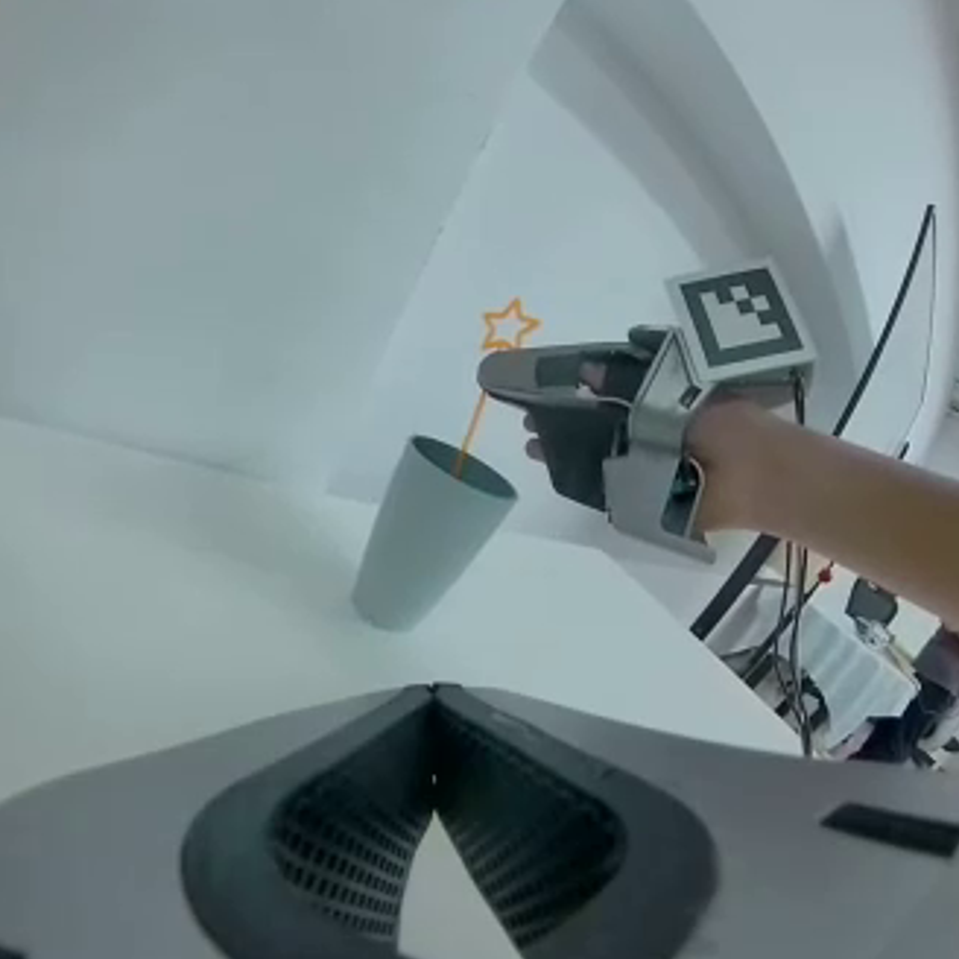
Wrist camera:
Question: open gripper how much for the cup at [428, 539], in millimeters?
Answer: Approximately 67mm

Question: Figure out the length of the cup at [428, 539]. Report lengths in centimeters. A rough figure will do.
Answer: Approximately 14cm

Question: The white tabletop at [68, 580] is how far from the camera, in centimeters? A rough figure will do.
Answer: Approximately 20cm

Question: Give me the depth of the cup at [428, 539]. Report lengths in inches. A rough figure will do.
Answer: Approximately 10in

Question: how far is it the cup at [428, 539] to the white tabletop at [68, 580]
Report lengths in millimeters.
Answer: Approximately 207mm

